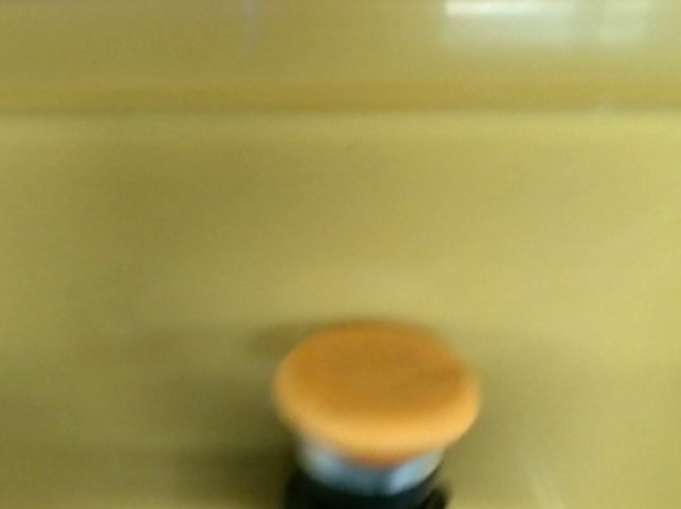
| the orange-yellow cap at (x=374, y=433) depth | 6 in. |
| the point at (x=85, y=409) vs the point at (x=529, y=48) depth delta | 2 in. |
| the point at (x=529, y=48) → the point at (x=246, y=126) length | 2 in. |
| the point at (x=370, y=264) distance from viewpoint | 7 in. |
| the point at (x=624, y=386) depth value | 7 in. |
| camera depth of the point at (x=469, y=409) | 6 in. |
